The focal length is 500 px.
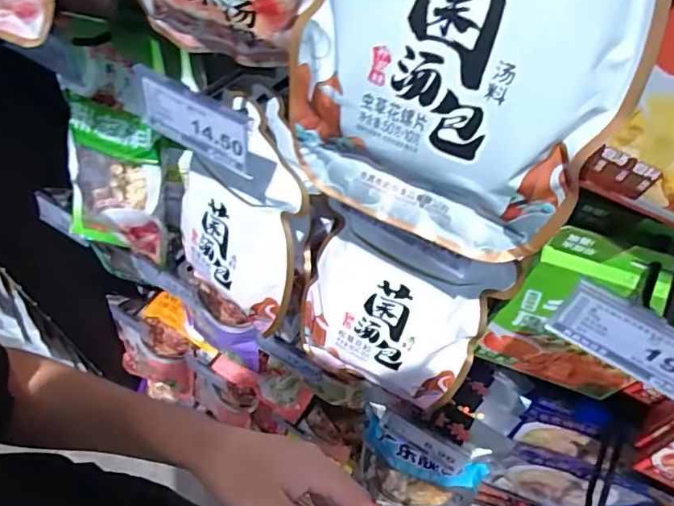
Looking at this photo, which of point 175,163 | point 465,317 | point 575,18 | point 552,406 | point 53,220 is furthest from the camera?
point 53,220

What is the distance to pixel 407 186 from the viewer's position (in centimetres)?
30.0

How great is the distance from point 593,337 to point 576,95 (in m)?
0.14

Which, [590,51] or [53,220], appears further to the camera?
[53,220]

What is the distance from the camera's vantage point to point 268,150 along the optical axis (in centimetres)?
41.8

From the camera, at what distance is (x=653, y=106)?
0.811 ft

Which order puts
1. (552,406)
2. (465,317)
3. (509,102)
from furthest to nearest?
(552,406)
(465,317)
(509,102)

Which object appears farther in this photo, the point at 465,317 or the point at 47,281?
the point at 47,281

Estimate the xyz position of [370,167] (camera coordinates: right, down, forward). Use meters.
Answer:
(0.019, -0.051, 0.306)

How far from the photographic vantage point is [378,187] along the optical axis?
0.31 meters

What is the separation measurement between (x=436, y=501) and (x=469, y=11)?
0.61 meters

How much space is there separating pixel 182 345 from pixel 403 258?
0.76 metres

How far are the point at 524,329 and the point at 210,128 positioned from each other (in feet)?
1.02

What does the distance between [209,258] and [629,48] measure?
0.38m

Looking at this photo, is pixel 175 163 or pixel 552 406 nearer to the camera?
pixel 175 163

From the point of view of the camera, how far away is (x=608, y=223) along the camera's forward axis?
384 millimetres

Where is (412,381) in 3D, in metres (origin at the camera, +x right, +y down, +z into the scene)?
(0.070, 0.119, 0.464)

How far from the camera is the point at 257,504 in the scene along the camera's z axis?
1.097 ft

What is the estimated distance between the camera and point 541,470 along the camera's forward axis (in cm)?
62.8

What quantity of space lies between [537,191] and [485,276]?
140 millimetres

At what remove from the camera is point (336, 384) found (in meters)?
0.75

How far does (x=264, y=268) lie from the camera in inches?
18.34

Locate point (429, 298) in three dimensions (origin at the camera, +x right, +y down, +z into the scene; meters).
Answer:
(0.075, 0.038, 0.414)
